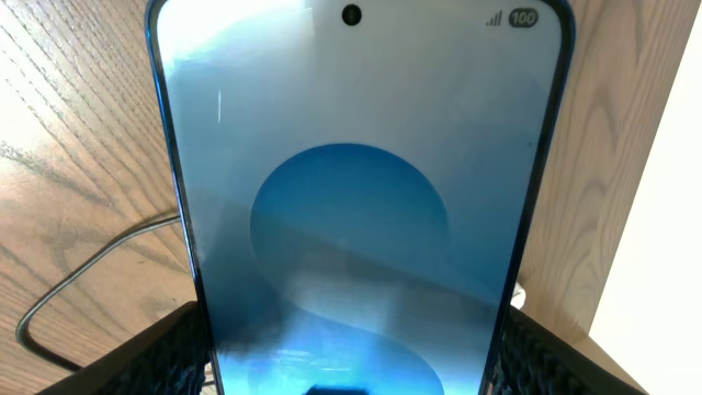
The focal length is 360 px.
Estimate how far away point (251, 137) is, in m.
0.069
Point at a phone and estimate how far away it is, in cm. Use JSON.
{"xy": [359, 111], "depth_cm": 6.7}
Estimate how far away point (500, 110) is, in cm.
6.5
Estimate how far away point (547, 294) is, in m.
0.608
